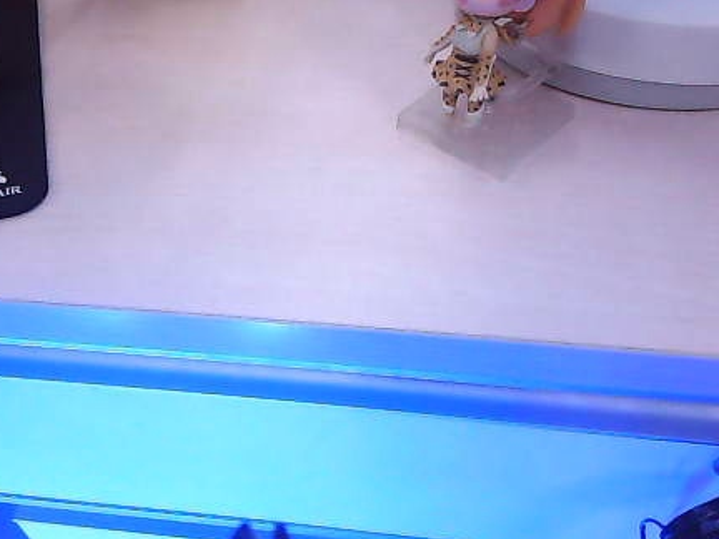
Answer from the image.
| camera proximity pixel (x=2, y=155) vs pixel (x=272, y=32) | pixel (x=2, y=155) |
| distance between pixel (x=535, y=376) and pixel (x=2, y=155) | 254 millimetres |
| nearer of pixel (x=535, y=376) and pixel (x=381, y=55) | pixel (x=535, y=376) |
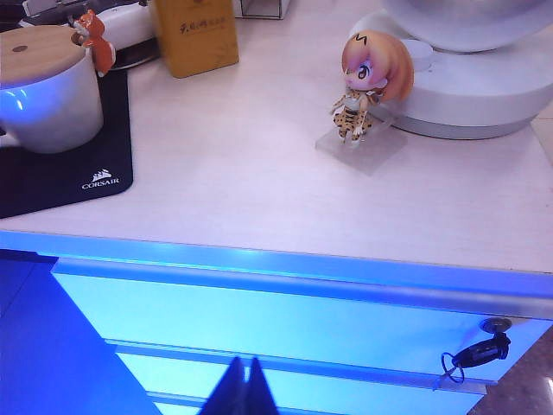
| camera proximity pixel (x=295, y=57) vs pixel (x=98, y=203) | pixel (x=98, y=203) |
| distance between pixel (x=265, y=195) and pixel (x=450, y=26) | 230 millimetres |
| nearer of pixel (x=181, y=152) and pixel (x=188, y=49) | pixel (x=181, y=152) |
